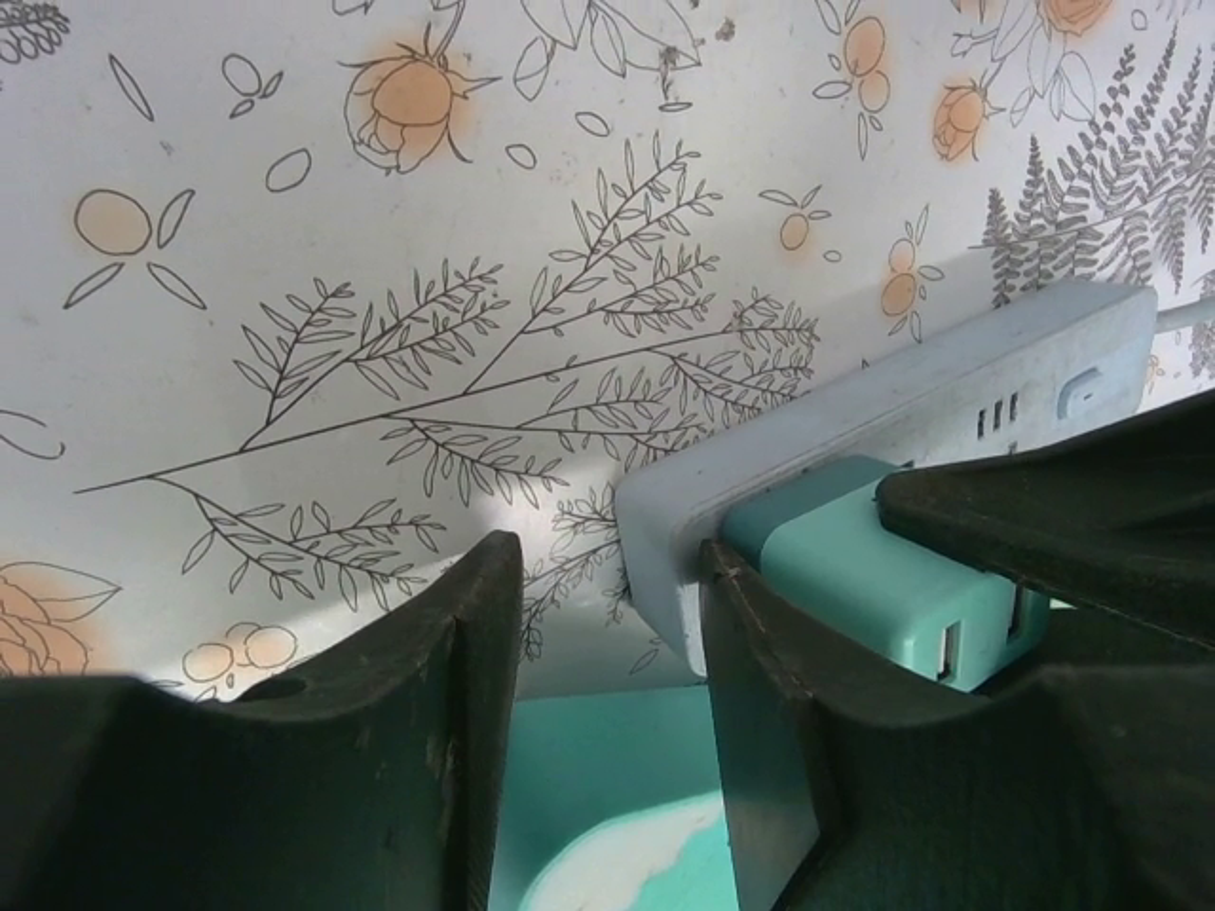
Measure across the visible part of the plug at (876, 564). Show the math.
Actual size: about 5.1 cm
Endpoints: (782, 484), (999, 669)
Size in the image = sqrt((999 - 782)^2 + (669 - 484)^2) = 285 px
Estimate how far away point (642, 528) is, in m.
0.159
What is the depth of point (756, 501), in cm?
15.0
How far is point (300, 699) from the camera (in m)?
0.069
